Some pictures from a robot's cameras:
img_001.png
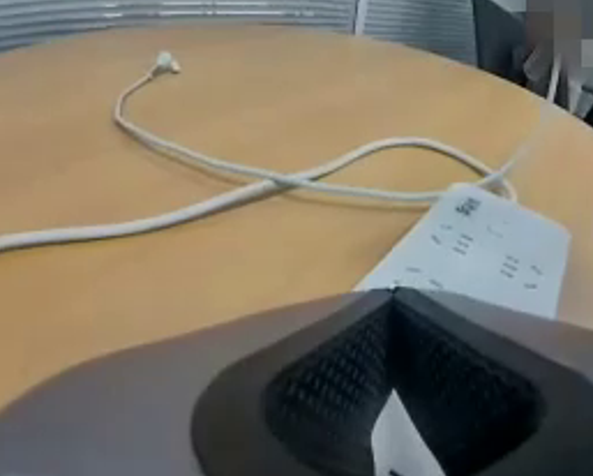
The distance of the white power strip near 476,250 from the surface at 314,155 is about 162 mm.
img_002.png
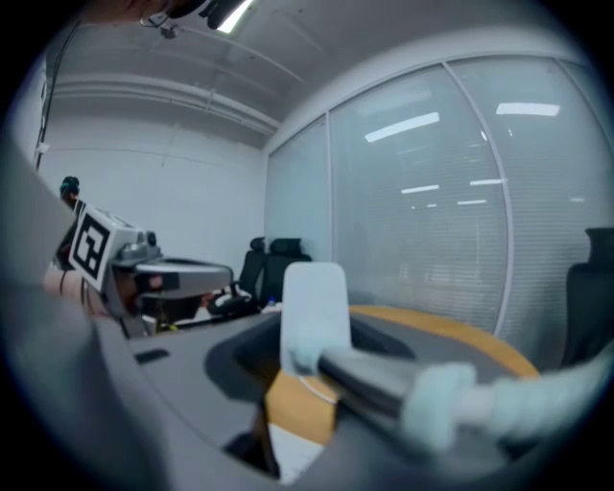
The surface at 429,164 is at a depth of 594 mm.
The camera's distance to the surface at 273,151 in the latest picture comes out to 1711 mm.
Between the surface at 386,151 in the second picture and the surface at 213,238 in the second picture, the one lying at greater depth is the surface at 213,238 in the second picture.
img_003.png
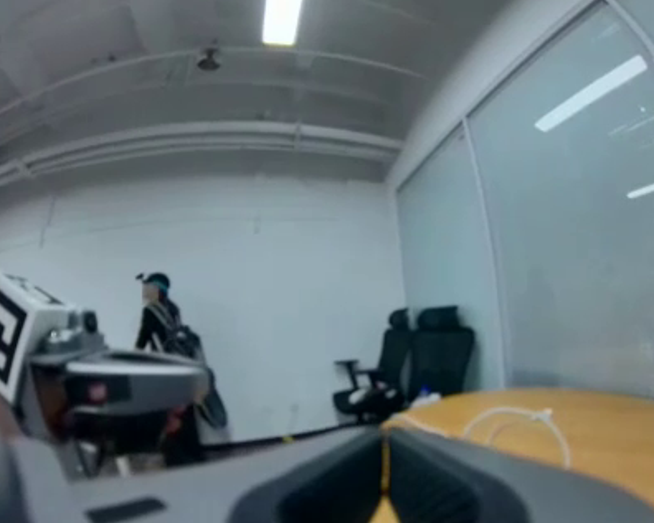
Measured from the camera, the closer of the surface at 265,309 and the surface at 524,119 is the surface at 524,119.
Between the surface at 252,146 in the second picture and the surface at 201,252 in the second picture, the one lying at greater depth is the surface at 252,146 in the second picture.
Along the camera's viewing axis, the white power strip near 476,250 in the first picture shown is 181 mm out.
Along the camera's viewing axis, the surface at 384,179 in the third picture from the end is 270 mm out.
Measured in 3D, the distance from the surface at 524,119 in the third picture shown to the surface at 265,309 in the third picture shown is 2275 mm.
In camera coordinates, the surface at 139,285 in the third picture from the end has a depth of 191 mm.
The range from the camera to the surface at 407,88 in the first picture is 448 mm.
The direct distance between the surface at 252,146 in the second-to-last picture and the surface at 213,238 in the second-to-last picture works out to 1480 mm.
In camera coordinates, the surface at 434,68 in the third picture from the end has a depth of 561 mm.
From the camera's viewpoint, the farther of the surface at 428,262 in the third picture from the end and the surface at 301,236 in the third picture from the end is the surface at 301,236 in the third picture from the end.
